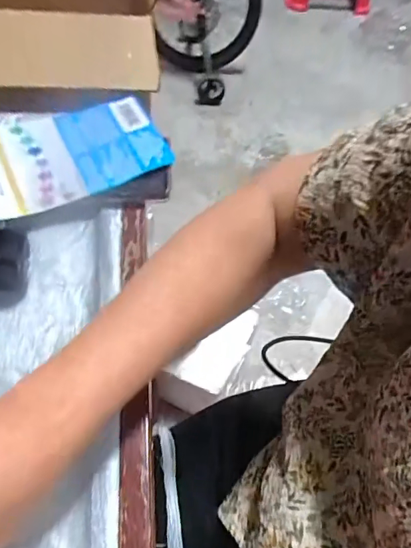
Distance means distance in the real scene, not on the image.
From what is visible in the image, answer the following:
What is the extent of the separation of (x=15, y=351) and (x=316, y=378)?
24.6 centimetres

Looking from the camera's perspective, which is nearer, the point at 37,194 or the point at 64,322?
the point at 64,322

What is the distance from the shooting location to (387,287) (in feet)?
0.93

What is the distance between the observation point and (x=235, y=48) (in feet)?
6.64

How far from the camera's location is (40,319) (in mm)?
366

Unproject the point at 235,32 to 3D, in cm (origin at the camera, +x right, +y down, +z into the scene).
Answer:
(11.9, -88.1, 193.5)

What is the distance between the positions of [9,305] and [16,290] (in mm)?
14

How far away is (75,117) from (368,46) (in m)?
2.16

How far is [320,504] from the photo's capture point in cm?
32.0

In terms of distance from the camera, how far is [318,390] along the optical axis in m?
0.38

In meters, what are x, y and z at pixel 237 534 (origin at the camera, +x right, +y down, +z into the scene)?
(0.028, 0.231, 0.369)

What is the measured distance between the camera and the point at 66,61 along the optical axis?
916mm

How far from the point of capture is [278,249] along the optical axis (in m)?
0.32

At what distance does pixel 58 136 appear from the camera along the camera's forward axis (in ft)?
1.53

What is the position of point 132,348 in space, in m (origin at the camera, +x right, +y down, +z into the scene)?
(-0.043, 0.045, 0.269)

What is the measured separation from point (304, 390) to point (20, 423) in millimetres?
235

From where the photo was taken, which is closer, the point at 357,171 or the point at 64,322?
the point at 357,171

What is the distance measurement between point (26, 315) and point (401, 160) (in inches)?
11.22

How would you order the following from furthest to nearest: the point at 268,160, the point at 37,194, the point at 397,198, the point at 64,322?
the point at 268,160
the point at 37,194
the point at 64,322
the point at 397,198

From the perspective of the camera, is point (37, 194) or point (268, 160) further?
point (268, 160)

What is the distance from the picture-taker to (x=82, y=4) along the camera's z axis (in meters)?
1.38

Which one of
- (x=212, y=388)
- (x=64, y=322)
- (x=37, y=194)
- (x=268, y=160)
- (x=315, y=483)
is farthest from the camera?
(x=268, y=160)

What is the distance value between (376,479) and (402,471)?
0.03m
